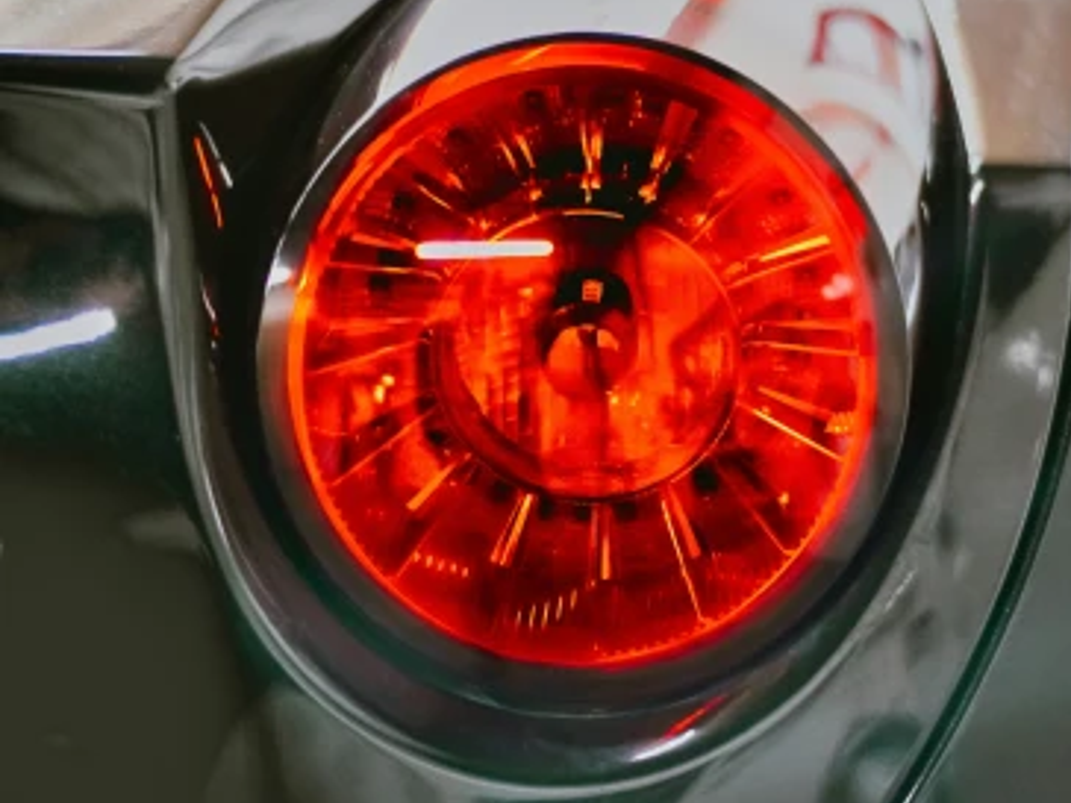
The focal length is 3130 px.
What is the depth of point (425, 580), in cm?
66.1
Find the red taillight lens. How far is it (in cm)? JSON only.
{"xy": [586, 354], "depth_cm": 64.8}
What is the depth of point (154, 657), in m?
0.671
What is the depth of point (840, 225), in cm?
65.3
